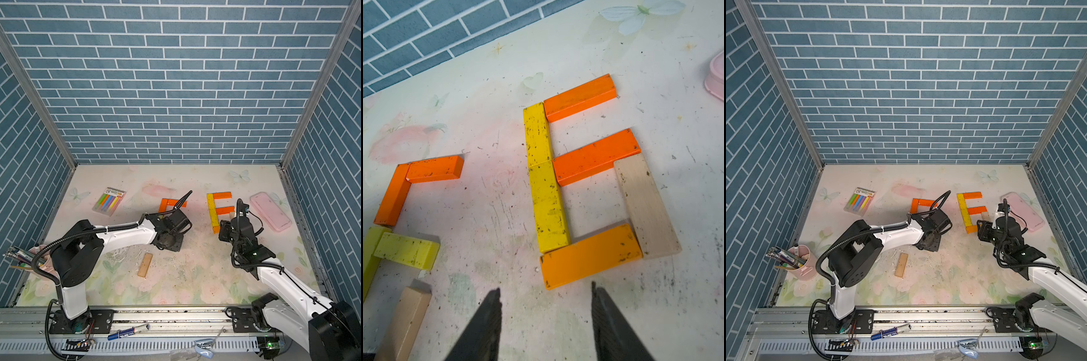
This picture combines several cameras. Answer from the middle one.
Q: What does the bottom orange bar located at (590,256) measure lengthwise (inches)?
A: around 3.4 inches
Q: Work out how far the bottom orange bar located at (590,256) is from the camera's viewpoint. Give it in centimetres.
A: around 19.4 centimetres
